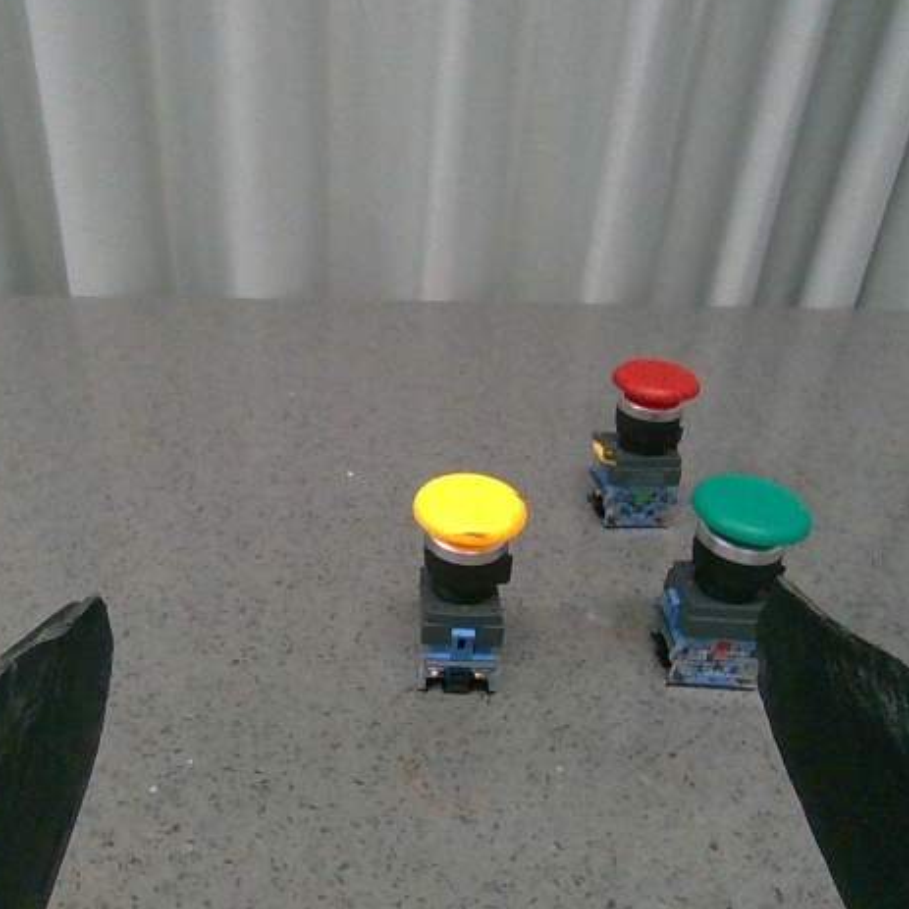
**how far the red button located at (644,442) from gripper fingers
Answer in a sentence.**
That's about 293 millimetres.

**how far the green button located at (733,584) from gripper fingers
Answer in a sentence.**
That's about 215 millimetres.

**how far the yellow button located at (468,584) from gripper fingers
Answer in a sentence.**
That's about 173 millimetres.

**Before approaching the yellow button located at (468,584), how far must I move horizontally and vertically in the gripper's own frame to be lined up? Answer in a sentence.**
You'd move 31 millimetres to the right and 108 millimetres down.

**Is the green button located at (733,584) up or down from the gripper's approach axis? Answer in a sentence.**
To aim directly at the green button located at (733,584), the end effector must shift, in its own frame, down.

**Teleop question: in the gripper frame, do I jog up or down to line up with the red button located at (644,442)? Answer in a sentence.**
To aim directly at the red button located at (644,442), the end effector must shift, in its own frame, down.

